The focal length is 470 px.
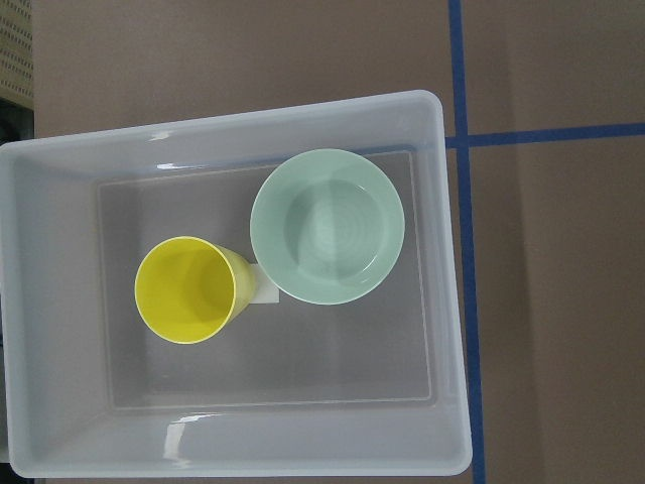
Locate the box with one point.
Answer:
[443, 332]

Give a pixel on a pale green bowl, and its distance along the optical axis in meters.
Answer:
(328, 224), 0.402 meters

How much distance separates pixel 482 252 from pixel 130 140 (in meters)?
0.285

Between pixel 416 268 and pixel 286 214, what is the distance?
4.75 inches

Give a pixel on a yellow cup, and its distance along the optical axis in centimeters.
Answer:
[185,288], 39.4 centimeters

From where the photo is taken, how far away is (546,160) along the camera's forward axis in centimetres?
38.0

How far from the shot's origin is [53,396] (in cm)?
37.2

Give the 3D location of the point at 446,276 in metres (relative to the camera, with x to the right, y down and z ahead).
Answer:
(0.080, 0.021, 0.305)

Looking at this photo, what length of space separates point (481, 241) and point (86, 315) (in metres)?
0.347

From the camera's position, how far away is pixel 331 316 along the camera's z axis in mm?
403

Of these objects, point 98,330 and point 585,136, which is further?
point 98,330

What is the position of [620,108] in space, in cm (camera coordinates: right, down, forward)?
(23.7, -10.9, 37.3)

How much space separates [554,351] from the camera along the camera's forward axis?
0.375 metres

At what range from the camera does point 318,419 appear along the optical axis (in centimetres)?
38.9

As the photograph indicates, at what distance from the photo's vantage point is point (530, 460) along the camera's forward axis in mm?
376

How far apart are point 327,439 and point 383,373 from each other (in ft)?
0.246

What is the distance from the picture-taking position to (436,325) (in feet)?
1.255

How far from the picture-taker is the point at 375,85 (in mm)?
402

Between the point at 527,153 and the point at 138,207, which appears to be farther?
the point at 138,207
